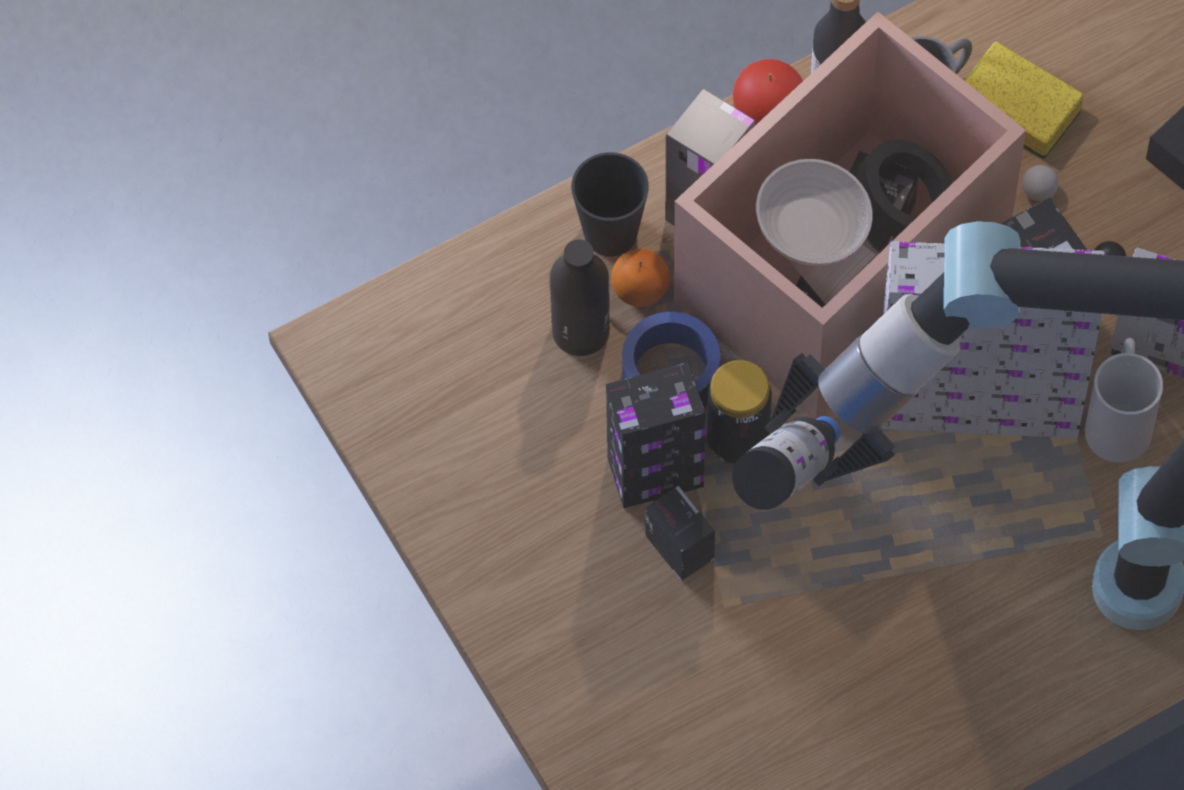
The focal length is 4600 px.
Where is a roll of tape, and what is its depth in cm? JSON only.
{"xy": [909, 160], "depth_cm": 473.6}
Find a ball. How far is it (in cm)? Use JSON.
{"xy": [1040, 182], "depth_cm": 478.5}
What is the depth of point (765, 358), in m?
4.689
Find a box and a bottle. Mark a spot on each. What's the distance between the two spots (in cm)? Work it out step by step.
Box: pixel (680, 533), depth ≈ 457.7 cm
Bottle: pixel (785, 461), depth ≈ 429.3 cm
Offset in the image plane ≈ 12.0 cm
Depth offset = 457.7 - 429.3 = 28.4 cm
Straight-line distance = √(offset in the image plane² + depth offset²) = √(12.0² + 28.4²) = 30.8 cm
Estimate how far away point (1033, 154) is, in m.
4.840
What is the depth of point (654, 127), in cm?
593.8
